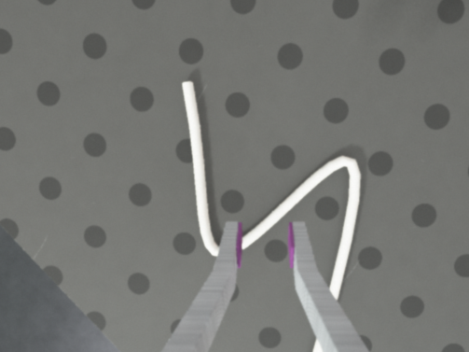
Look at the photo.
How far ahead of the fingertips, along the approach axis, is point (313, 210)? A rough figure will do.
About 65 millimetres
my fingertips and point (62, 5): how far apart? A rough figure will do.
About 196 millimetres
Align with point (313, 210): left or right?
Right
If the gripper moves 200 millimetres in the direction it points, is it still short of point (430, 114), or not?
No
distance left right from fingers to point (430, 114)? A rough figure will do.
Right by 102 millimetres
